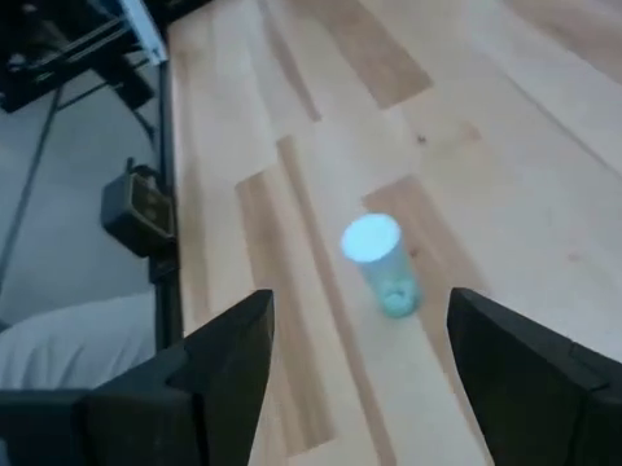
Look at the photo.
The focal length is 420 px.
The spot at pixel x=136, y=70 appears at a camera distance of 22.8in.
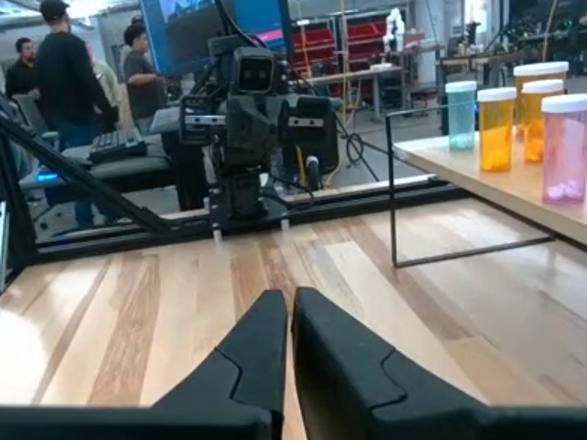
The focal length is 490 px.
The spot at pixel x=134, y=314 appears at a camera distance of 20.0in.
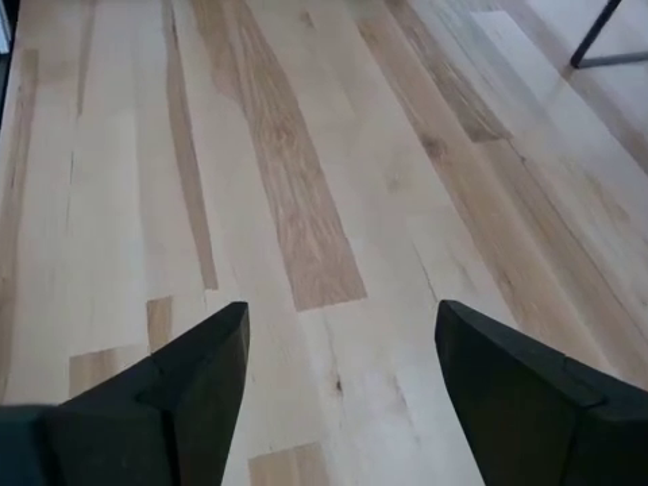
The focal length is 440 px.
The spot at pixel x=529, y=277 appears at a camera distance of 11.8in.
